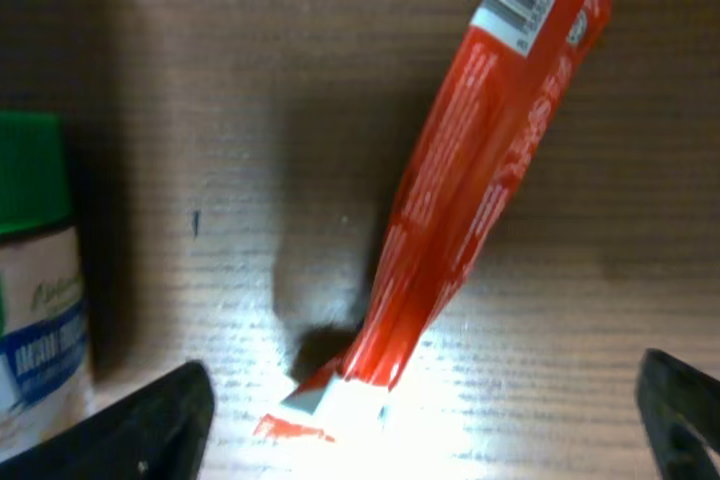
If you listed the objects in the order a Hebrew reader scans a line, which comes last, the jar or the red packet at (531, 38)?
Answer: the jar
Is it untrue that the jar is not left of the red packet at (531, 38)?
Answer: yes
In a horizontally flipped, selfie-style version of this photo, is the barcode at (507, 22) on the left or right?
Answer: left
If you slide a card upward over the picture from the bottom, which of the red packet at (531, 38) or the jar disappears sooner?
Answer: the jar
